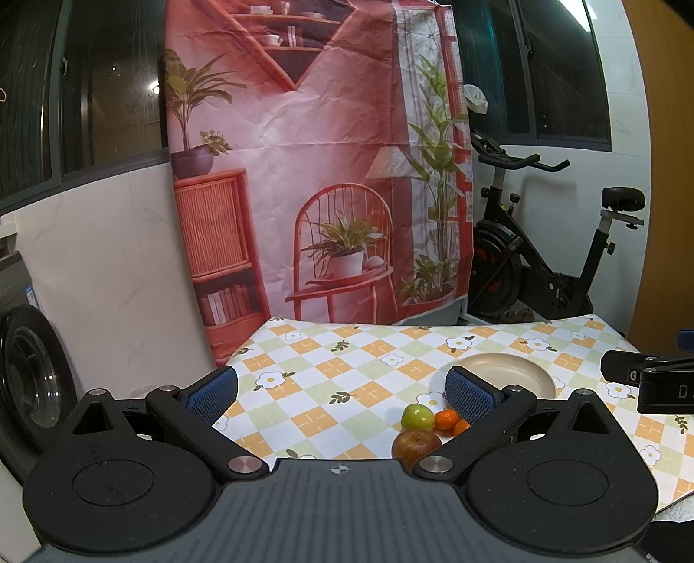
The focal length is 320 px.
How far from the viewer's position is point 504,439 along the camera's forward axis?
0.070 metres

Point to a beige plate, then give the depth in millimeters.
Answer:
(516, 373), 514 millimeters

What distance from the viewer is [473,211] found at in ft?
4.794

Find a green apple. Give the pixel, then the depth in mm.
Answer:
[417, 417], 416 mm

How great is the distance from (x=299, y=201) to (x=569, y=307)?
1210mm

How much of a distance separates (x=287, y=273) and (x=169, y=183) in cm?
55.6

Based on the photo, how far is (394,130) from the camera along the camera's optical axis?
1100 mm

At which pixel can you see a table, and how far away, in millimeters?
(347, 363), 626 millimeters

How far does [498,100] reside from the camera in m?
1.583

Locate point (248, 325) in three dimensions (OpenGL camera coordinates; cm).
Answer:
(-29.6, -10.4, -101.3)

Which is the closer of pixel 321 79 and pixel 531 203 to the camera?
pixel 321 79

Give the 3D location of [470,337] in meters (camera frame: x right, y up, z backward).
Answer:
(0.287, -0.098, -0.672)

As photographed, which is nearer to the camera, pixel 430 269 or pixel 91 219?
pixel 91 219

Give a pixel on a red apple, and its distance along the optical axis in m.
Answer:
(416, 446), 0.347 m

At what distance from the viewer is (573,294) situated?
114.6 centimetres

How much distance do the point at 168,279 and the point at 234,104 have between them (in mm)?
672

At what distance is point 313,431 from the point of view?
45.9 centimetres

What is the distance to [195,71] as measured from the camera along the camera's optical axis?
702 millimetres

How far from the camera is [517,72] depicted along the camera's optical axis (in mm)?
1373

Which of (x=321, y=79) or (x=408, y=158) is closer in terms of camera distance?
(x=321, y=79)

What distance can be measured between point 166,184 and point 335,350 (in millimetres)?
866
